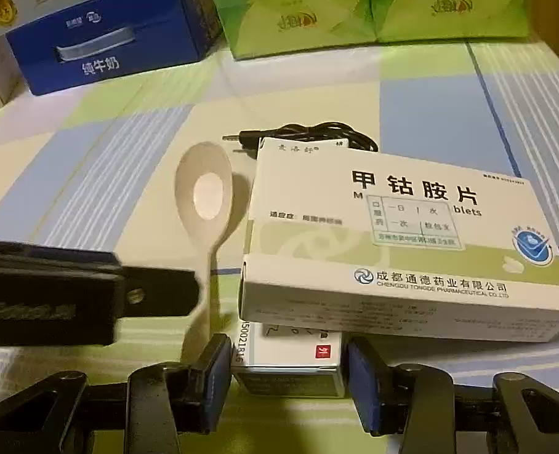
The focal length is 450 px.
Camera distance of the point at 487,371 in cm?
approximately 15.5cm
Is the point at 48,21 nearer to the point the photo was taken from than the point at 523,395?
no
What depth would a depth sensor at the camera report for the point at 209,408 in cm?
approximately 10.0cm
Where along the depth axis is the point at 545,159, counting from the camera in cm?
approximately 22.8cm
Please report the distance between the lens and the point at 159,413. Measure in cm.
approximately 7.7cm
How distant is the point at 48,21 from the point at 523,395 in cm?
approximately 50.5cm
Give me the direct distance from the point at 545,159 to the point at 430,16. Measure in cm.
approximately 17.3cm
